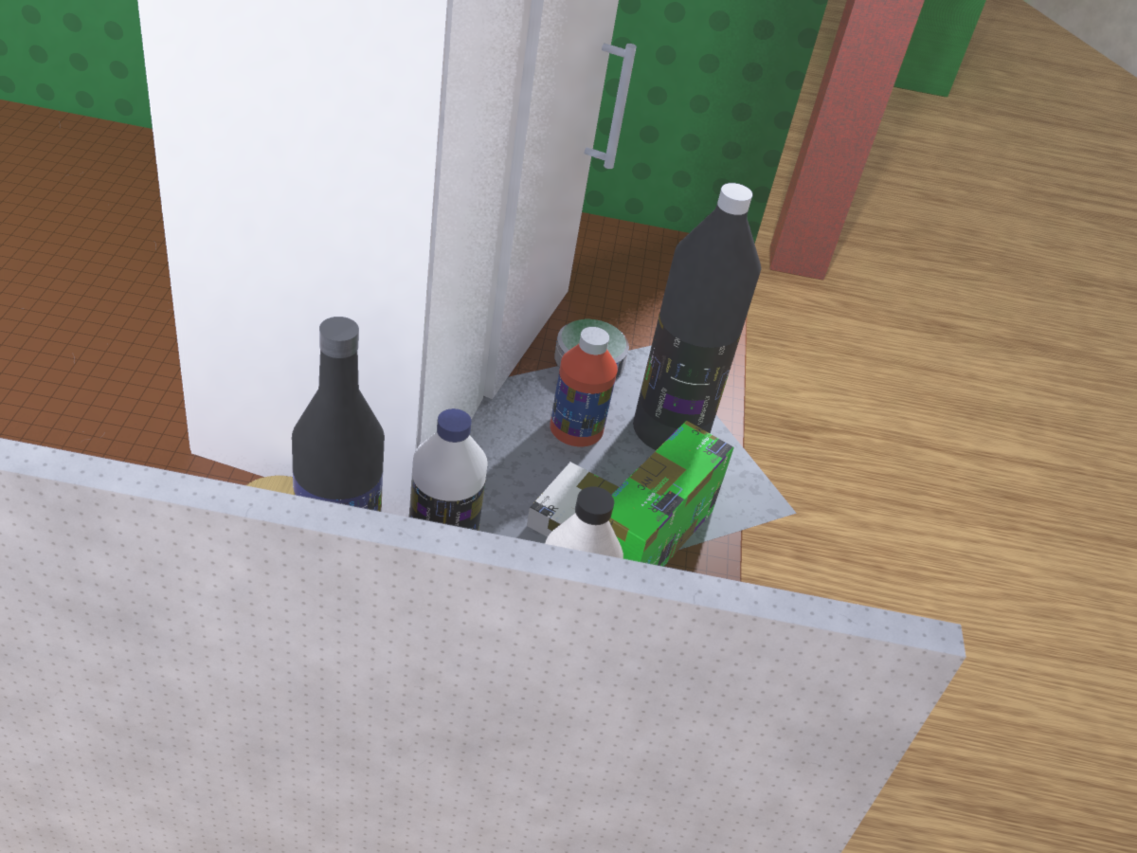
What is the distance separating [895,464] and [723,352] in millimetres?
1180

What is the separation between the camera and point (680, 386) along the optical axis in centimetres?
119.8

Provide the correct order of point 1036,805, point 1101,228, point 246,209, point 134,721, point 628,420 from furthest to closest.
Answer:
point 1101,228, point 1036,805, point 628,420, point 246,209, point 134,721

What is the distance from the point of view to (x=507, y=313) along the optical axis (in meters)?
1.217

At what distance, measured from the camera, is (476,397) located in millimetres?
1249

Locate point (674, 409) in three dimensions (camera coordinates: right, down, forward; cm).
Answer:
(11.3, -1.8, 122.1)

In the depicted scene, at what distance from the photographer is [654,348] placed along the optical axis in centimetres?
120.6

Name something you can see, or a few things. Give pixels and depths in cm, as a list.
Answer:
- box (669, 495): 108.0 cm

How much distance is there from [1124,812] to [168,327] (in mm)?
1537

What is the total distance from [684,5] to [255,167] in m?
0.703

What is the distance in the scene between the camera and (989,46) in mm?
3861

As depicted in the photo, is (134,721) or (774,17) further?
(774,17)

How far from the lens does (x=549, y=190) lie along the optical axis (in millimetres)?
1202

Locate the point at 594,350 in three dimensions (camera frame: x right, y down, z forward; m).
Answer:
(0.027, -0.079, 1.179)

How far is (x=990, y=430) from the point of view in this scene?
2356 mm

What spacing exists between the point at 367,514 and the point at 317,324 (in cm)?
47.2

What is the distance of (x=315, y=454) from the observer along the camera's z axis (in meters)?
0.920

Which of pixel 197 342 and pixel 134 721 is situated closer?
pixel 134 721
